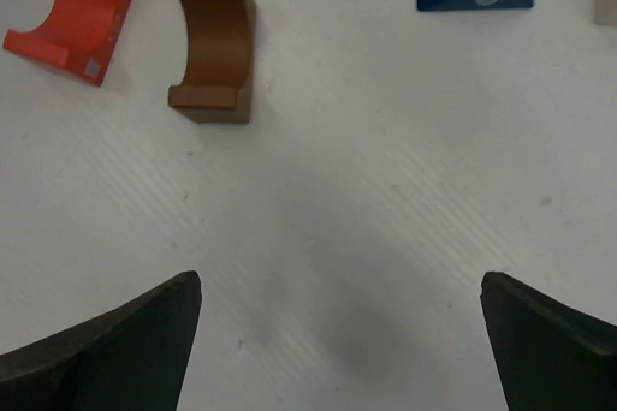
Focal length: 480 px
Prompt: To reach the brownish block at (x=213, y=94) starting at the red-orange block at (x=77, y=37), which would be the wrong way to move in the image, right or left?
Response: left

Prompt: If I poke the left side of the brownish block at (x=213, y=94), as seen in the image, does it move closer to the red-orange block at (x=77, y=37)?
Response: no

